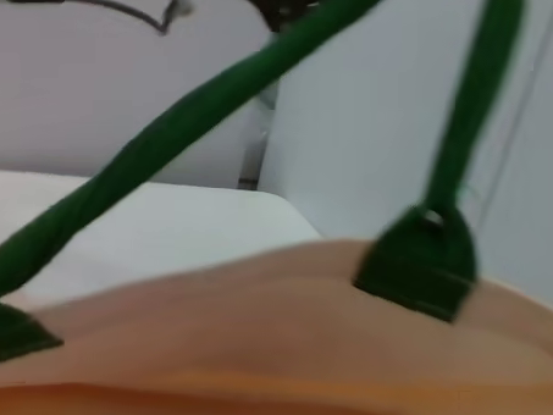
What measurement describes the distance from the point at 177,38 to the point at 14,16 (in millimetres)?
164

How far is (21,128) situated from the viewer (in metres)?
0.777

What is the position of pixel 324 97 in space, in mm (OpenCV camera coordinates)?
(50, -117, 777)

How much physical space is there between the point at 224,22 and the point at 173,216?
0.239 m

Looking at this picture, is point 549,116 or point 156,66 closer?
point 549,116

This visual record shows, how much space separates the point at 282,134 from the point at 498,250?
0.391 metres

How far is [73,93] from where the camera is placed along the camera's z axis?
0.787 metres

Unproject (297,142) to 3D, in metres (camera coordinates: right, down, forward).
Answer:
(0.023, -0.074, 0.831)

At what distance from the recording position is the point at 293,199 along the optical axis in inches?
32.54

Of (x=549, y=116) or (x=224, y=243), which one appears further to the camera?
(x=224, y=243)

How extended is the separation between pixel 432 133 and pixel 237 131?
13.31 inches

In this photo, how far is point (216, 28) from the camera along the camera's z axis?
82.1 centimetres

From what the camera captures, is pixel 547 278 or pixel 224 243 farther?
pixel 224 243

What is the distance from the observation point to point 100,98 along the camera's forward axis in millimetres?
800

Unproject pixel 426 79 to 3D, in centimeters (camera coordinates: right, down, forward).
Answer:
(12.5, -10.6, 61.0)

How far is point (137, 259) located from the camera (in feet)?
2.028

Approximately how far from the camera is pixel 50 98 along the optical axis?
2.554 feet

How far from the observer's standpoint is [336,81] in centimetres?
75.7

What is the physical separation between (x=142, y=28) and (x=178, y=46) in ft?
0.147

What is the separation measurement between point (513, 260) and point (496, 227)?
0.094ft

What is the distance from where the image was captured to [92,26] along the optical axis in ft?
2.513
